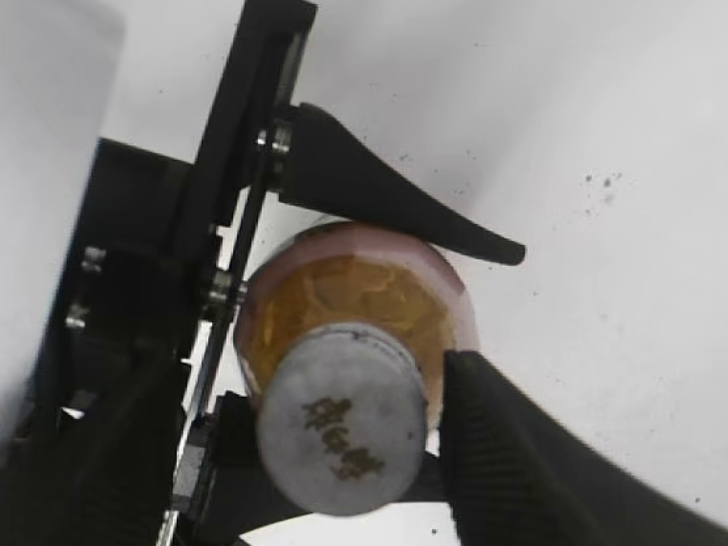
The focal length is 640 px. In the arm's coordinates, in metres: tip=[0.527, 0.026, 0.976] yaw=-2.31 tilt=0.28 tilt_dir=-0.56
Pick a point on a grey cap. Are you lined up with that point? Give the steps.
Grey cap: pixel (343, 411)
Going straight down, the gripper lands at: (312, 403)
Gap right in the picture ≈ 0.006 m
Gap up in the picture ≈ 0.001 m
Picture right, in the arm's axes = (cos(yaw), sin(yaw)) = (cos(-2.31), sin(-2.31)) = (-0.674, -0.739)
Picture up, in the arm's axes = (-sin(yaw), cos(yaw)) = (0.739, -0.674)
Move = gap right * picture right + gap up * picture up = 0.006 * (-0.674, -0.739) + 0.001 * (0.739, -0.674) = (-0.003, -0.005) m
New position = tip + move = (0.527, 0.026) + (-0.003, -0.005) = (0.524, 0.021) m
Distance to move = sqrt((-0.003)^2 + (-0.005)^2) = 0.006 m
Lined up (within 0.02 m)? 0.006 < 0.02, so yes
